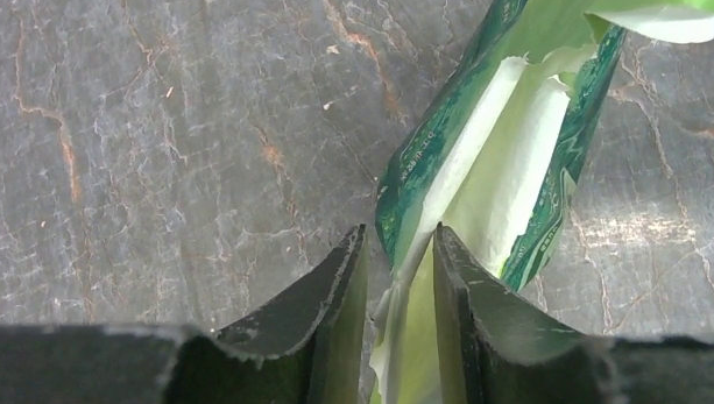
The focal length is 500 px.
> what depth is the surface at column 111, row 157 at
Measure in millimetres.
Approx. 429 millimetres.
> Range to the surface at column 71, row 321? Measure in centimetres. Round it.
Approx. 41 centimetres.
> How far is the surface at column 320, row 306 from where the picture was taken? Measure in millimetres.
Approx. 91 millimetres.
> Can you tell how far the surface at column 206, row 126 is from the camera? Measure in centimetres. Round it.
Approx. 41 centimetres.
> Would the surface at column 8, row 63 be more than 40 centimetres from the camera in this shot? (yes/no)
Yes.
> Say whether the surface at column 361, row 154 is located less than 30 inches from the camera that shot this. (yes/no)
Yes.
